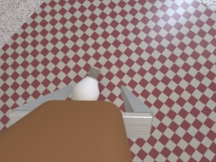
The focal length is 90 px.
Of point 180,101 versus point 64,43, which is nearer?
point 180,101

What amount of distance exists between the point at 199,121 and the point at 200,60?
0.150m

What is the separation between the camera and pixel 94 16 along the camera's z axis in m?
0.241

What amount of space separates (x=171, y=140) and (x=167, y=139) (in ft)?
0.033

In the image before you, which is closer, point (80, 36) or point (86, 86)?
point (86, 86)

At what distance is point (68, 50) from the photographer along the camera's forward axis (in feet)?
0.770

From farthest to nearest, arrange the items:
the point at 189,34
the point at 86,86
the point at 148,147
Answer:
the point at 189,34 → the point at 148,147 → the point at 86,86

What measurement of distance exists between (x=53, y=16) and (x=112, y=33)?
0.173 metres

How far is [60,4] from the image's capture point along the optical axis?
24.8cm

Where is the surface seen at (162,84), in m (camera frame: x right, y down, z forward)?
(0.136, 0.008, 0.218)

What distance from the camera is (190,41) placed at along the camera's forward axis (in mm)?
225

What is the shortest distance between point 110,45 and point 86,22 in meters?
0.094

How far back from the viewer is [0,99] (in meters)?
0.230

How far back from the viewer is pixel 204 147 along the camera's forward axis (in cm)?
20.2

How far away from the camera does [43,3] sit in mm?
250

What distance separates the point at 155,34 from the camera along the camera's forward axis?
0.754 ft

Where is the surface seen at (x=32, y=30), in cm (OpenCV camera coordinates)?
(-21.0, -14.1, 24.4)
